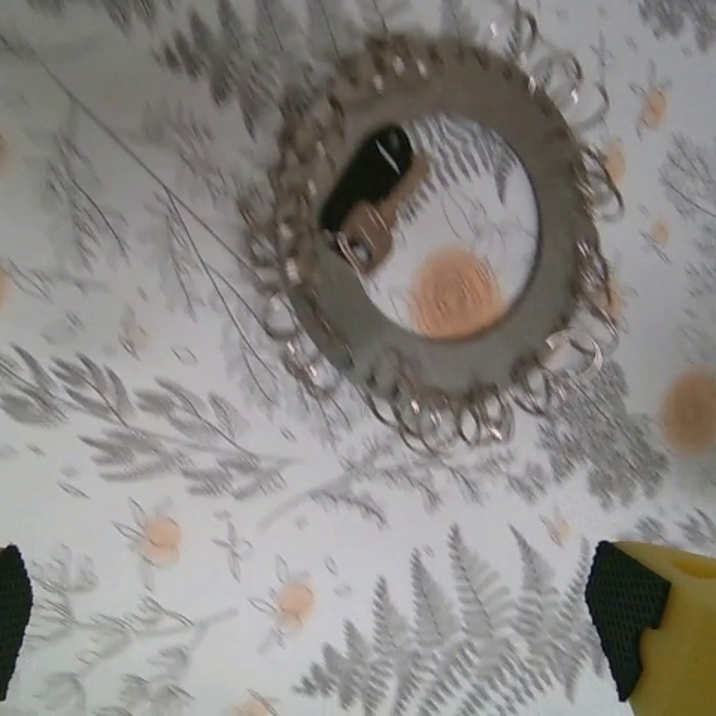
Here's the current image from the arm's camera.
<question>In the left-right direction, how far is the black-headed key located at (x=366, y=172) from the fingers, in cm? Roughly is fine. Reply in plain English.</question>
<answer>The side-to-side move that centers the gripper on the black-headed key located at (x=366, y=172) is 2 cm right.</answer>
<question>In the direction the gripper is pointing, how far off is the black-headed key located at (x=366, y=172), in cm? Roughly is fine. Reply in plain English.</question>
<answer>The along-axis distance from the fingertips to the black-headed key located at (x=366, y=172) works out to 15 cm.</answer>
